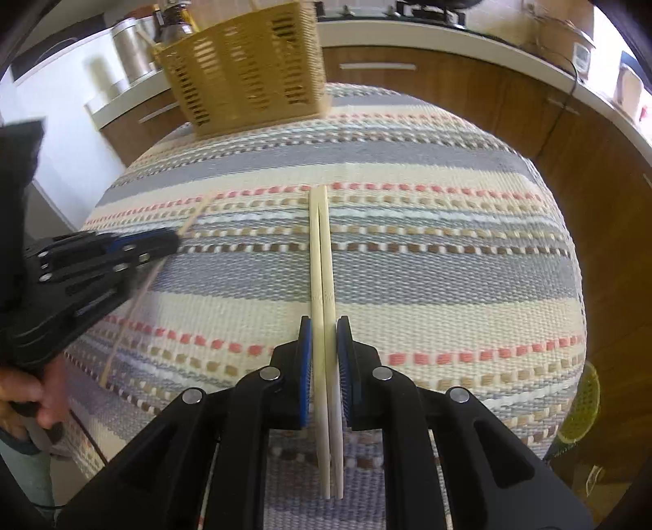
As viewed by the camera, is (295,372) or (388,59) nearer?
(295,372)

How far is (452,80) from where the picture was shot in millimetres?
350

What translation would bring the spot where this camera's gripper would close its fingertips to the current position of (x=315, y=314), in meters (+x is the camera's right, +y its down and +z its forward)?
(-0.006, -0.011, 0.002)

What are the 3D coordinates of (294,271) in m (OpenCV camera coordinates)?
(-0.019, 0.004, 0.152)

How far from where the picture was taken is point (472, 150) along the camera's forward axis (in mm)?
192

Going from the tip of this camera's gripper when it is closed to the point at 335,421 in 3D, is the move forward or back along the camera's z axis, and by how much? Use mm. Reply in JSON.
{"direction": "back", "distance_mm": 25}

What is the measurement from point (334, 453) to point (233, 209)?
0.594ft

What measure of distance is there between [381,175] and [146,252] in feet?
0.600

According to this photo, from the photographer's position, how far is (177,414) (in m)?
0.054

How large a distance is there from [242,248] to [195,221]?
0.207ft

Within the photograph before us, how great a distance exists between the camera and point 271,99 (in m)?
0.227

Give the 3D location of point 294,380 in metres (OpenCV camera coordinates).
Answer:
(-0.010, 0.038, 0.077)

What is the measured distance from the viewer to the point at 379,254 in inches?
5.94

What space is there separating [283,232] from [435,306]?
0.356 ft

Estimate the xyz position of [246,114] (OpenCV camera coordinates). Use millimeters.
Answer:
(-91, -176, 243)

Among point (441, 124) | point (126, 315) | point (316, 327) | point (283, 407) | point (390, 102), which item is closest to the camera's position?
point (283, 407)

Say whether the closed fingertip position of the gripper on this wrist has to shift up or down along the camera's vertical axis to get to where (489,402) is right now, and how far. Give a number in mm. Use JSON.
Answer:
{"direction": "down", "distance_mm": 35}

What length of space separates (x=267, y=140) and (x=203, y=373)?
0.741 feet

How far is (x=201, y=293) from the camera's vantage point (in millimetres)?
153

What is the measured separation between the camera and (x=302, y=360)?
8.6 cm

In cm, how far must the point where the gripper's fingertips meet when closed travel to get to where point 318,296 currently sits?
2.2

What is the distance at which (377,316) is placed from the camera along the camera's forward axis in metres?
0.132

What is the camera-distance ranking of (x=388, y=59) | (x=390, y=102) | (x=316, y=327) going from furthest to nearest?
(x=388, y=59) > (x=390, y=102) > (x=316, y=327)

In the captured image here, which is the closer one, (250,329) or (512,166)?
(250,329)

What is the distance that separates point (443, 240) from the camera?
0.489 ft

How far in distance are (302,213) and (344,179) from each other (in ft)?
0.148
